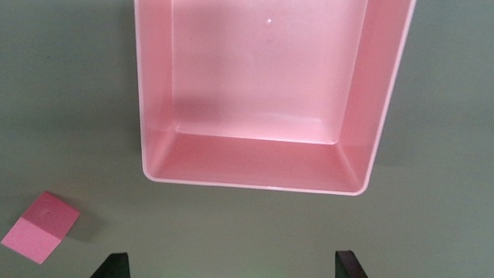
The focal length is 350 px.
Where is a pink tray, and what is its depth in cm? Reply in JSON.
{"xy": [273, 15], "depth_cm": 39.7}
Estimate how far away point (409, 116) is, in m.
0.450
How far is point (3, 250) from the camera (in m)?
0.553
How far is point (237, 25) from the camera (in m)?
0.402
